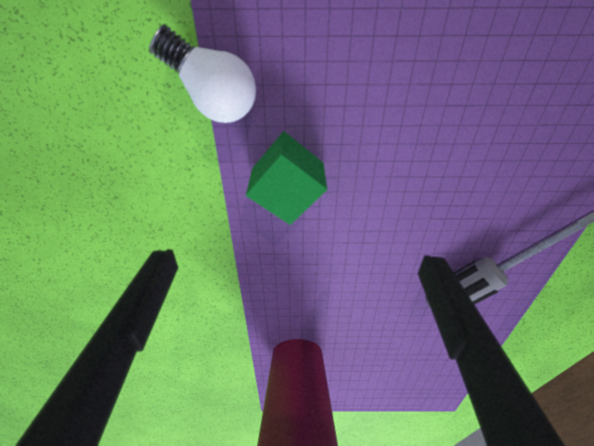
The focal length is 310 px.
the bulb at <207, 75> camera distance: 127 millimetres
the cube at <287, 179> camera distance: 153 millimetres
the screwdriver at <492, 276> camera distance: 208 millimetres
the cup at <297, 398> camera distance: 243 millimetres
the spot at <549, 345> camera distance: 300 millimetres
